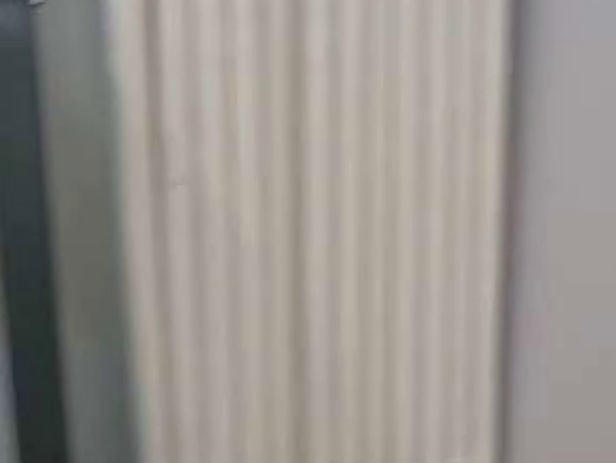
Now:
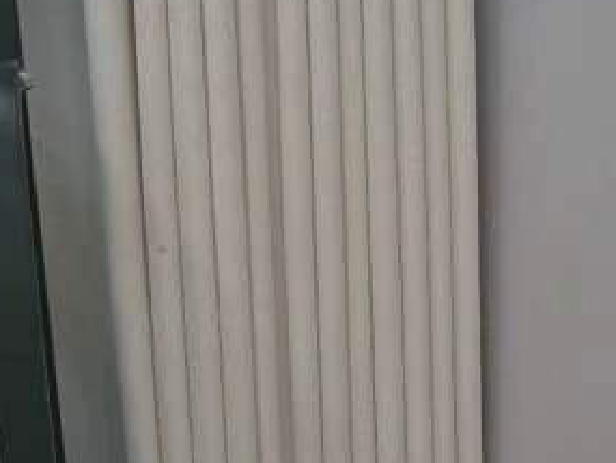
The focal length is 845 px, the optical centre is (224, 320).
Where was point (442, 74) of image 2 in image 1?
[475, 5]
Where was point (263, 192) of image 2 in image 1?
[284, 125]
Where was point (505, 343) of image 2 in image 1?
[526, 292]
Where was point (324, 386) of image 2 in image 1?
[339, 331]
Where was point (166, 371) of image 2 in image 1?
[177, 311]
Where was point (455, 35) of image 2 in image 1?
out of view
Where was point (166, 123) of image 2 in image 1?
[184, 47]
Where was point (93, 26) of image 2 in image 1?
out of view
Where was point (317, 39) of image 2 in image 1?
out of view
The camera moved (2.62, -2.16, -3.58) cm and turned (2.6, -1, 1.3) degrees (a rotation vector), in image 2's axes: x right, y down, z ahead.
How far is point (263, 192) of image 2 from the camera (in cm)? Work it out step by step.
Match in image 1: (284, 125)
Lens distortion: small
Corrected for the turn = (284, 125) rotated by (-2.6, 1, -1.3) degrees = (294, 163)
Shift in x = 294 - 263 = 31 px
Pixels from centre = 294 - 224 = 70 px
Depth = (focal length · move right - pixels from centre · move ahead) / shift = (845 · 2.62 - 70 · (-3.58)) / 31 = (2213.9 - (-250.6)) / 31 = 2464.5 / 31 = 79.5 cm
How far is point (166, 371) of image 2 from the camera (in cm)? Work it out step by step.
Match in image 1: (177, 311)
Lens distortion: small
Corrected for the turn = (177, 311) rotated by (-2.6, 1, -1.3) degrees = (192, 350)
Shift in x = 192 - 166 = 26 px
Pixels from centre = 192 - 224 = -32 px
Depth = (focal length · move right - pixels from centre · move ahead) / shift = (845 · 2.62 - (-32) · (-3.58)) / 26 = (2213.9 - 114.56) / 26 = 2099.34 / 26 = 80.7 cm
